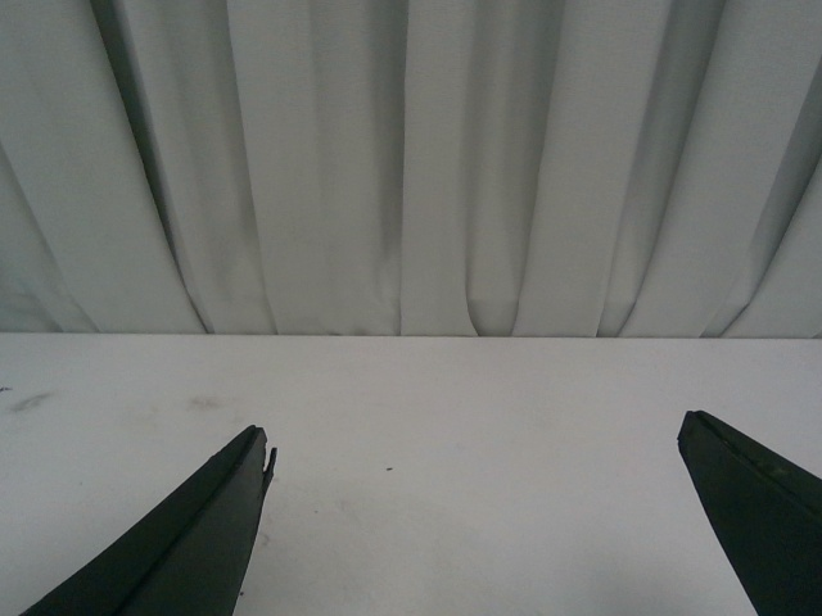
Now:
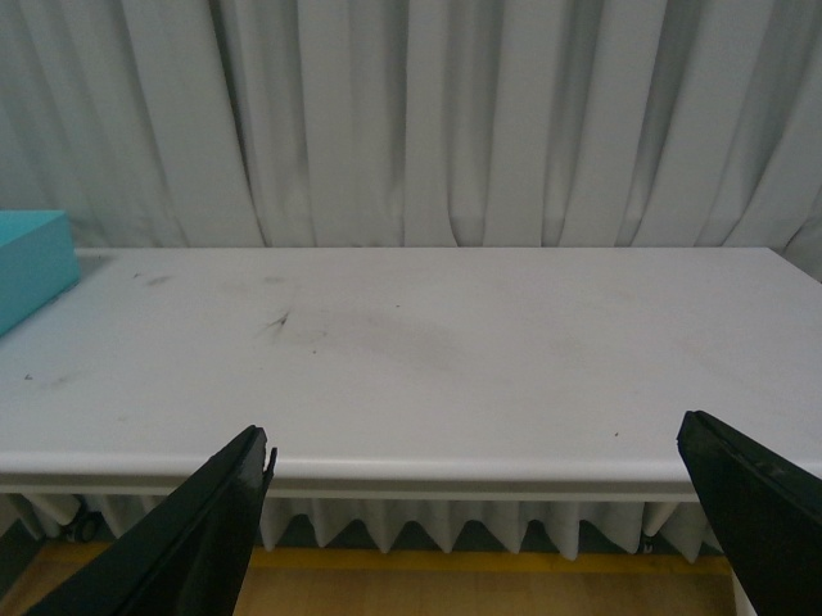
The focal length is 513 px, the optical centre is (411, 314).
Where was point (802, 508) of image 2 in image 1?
on the gripper
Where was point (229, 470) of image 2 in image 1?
on the gripper
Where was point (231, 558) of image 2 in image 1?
on the gripper
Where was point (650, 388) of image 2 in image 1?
[649, 388]
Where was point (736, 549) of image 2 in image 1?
on the gripper
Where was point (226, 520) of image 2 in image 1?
on the gripper
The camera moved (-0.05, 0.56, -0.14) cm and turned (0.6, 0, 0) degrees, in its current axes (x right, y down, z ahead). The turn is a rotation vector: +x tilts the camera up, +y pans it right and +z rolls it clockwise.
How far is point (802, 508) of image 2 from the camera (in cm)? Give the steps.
Match in image 1: it moves with the camera, so can't triangulate
Estimated depth ~ 7.1 cm
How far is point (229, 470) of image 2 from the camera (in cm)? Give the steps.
Match in image 1: it moves with the camera, so can't triangulate
Estimated depth ~ 8.5 cm
